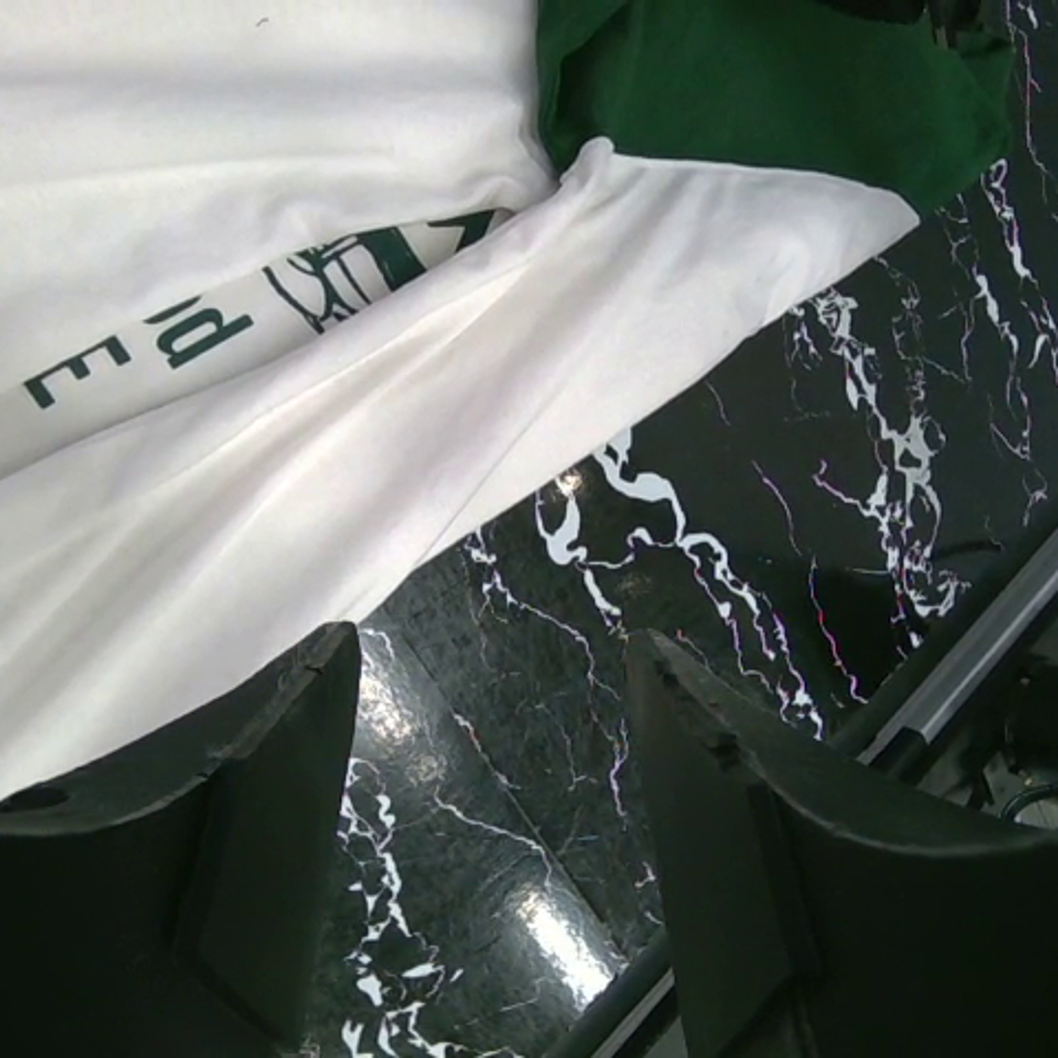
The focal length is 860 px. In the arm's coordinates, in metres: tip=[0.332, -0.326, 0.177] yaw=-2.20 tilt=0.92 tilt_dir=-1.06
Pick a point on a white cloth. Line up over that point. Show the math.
White cloth: at (31, 607)
Where the gripper would land: (275, 571)
Error right in the image: about -0.071 m
Error up in the image: about -0.007 m
Image right, in the arm's axes = (cos(yaw), sin(yaw)) = (cos(-2.20), sin(-2.20)) = (-0.589, -0.808)
Image up, in the arm's axes = (-sin(yaw), cos(yaw)) = (0.808, -0.589)
Move = error right * image right + error up * image up = -0.071 * (-0.589, -0.808) + (-0.007) * (0.808, -0.589) = (0.036, 0.061) m
Goal = tip + move = (0.332, -0.326) + (0.036, 0.061) = (0.368, -0.265) m
Distance to move = sqrt(0.036^2 + 0.061^2) = 0.071 m
Lined up before moving (within 0.02 m)? 0.071 >= 0.02, so no
